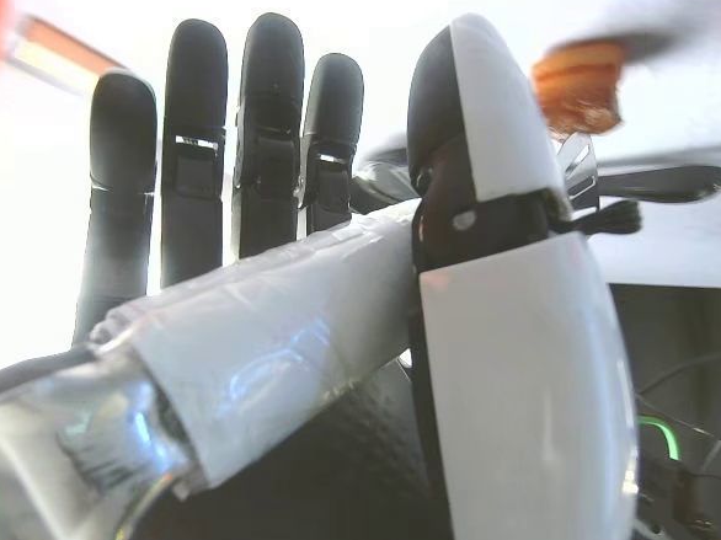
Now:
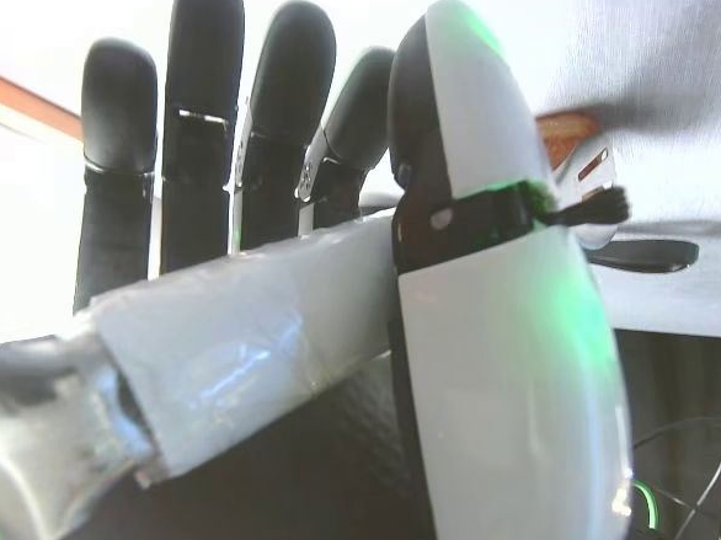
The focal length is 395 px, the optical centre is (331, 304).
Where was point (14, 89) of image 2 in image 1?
[59, 35]
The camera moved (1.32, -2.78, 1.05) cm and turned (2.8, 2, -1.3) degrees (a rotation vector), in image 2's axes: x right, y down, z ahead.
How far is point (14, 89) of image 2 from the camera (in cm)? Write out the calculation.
Same point in image 1: (59, 35)
Lens distortion: too large to triangulate
Depth ≈ 19.3 cm
